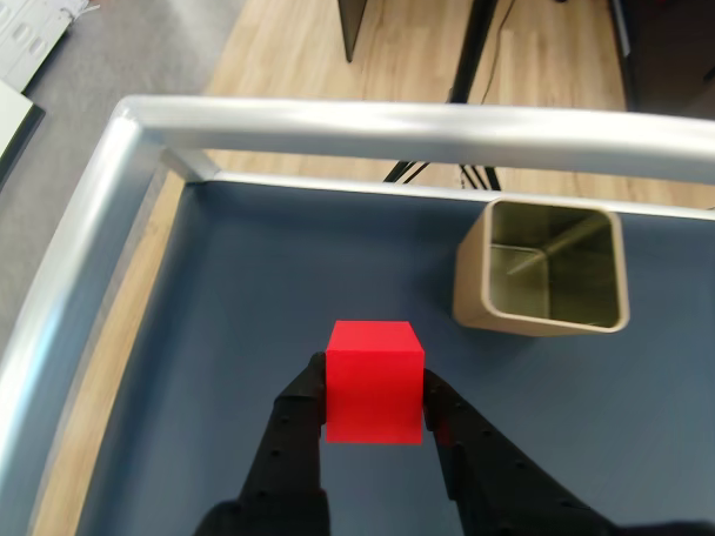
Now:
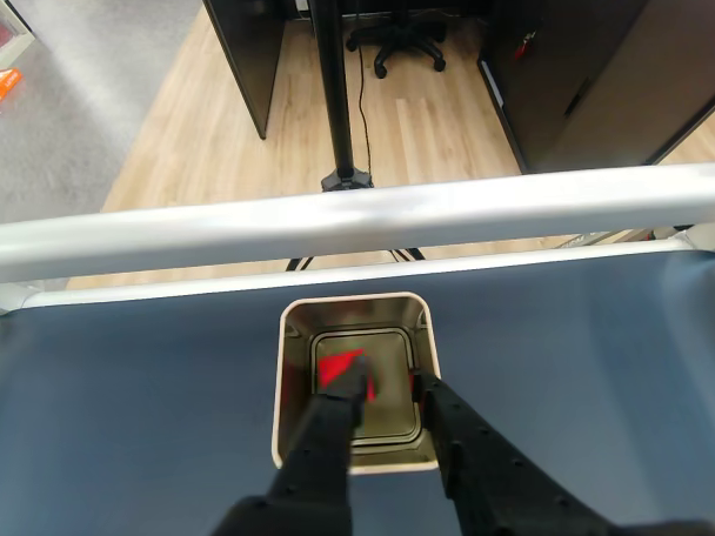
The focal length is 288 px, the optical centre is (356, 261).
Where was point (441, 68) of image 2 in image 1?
out of view
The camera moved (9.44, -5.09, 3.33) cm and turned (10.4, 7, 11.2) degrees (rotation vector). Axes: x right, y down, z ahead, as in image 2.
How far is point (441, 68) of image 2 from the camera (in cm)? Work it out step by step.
In image 1: out of view, so can't triangulate
Depth ~ 164.0 cm
